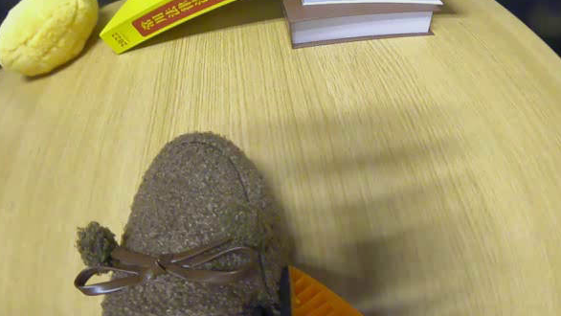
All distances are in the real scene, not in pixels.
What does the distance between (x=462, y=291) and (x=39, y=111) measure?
47.8 cm

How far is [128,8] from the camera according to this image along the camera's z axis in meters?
0.34

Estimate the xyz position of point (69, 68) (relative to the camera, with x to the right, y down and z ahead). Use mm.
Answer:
(-299, -142, 355)

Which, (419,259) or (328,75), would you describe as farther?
(328,75)

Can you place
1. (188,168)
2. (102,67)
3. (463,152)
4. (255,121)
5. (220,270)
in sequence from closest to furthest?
(220,270) < (188,168) < (463,152) < (255,121) < (102,67)

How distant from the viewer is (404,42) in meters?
0.29

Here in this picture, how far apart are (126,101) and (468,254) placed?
0.33 m

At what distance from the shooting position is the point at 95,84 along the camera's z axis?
319 mm

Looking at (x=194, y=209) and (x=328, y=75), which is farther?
(x=328, y=75)

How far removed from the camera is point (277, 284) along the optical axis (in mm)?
126

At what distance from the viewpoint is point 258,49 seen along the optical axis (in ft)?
1.00

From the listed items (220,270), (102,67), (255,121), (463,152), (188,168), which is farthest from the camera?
(102,67)

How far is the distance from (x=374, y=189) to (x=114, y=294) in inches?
6.62

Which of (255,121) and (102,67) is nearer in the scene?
(255,121)

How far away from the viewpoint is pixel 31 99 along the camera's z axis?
33.5 cm

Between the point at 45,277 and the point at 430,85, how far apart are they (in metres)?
0.39

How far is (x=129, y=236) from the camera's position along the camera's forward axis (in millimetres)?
135

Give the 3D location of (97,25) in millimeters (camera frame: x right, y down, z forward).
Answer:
(-305, -250, 414)

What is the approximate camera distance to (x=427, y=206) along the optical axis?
189mm

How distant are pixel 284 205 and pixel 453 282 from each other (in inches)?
4.90

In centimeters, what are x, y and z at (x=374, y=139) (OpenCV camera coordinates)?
(7.0, -1.5, 22.5)

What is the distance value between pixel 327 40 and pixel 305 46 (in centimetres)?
2.4

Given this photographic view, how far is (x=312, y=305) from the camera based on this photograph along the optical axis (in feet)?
0.36
